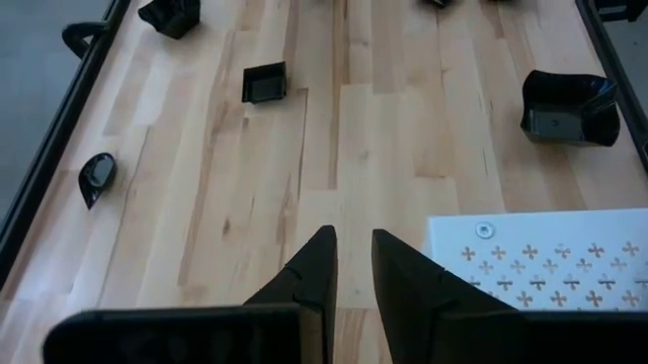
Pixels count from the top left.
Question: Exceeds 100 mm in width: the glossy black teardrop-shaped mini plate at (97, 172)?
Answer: no

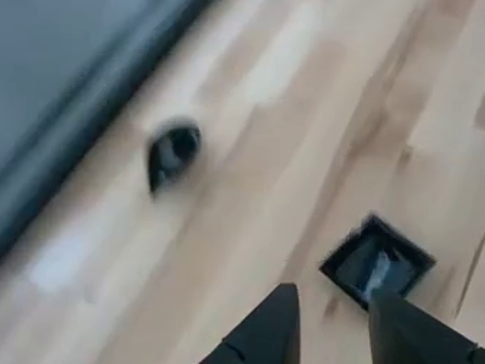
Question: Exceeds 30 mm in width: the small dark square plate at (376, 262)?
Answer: yes

